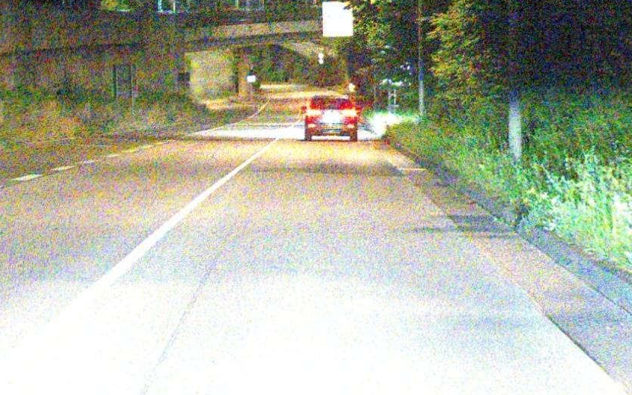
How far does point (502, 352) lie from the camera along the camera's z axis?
50.0ft

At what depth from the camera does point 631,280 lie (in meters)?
18.9

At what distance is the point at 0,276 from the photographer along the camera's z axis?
21.0 meters

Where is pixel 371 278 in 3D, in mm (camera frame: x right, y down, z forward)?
(452, 653, 21015)

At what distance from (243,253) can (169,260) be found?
1237mm

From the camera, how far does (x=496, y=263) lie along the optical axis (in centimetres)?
2306

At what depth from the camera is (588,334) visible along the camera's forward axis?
1626 cm

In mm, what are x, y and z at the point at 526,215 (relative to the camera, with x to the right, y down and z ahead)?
(2404, 209, 29781)

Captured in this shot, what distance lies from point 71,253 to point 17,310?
642 cm

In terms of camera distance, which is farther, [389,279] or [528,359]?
[389,279]

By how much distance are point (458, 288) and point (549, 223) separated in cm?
576

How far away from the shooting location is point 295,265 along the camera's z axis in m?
22.4

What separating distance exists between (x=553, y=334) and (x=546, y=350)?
943 millimetres

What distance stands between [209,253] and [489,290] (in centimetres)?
509

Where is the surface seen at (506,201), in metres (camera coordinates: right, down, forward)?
(2.46, 0.05, 33.57)

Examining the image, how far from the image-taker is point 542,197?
30590 millimetres

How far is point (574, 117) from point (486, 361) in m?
33.5

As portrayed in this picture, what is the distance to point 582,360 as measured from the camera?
48.7 feet

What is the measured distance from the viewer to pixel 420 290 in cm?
1973
